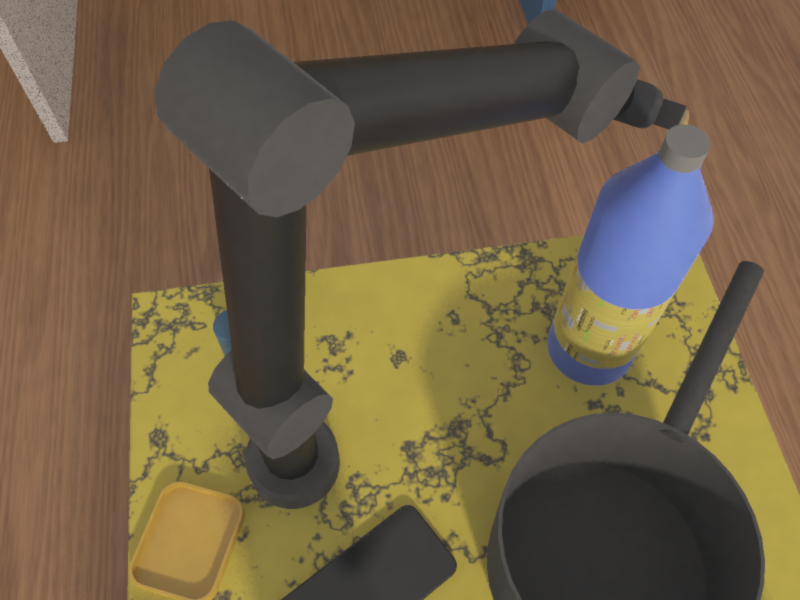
The bottle at 632,259 nearer to the lens than the tray at 187,542? Answer yes or no.
yes
Checking: how far is the spot at 723,416 from my camera right now in centimetres? A rough figure will do.
77 centimeters
please estimate depth for the spot at 504,591
Use centimetres. A rough figure will do.
61 centimeters
Relative to the camera, is the spot at 711,175 farther off than the spot at 274,234? Answer yes or no.
yes
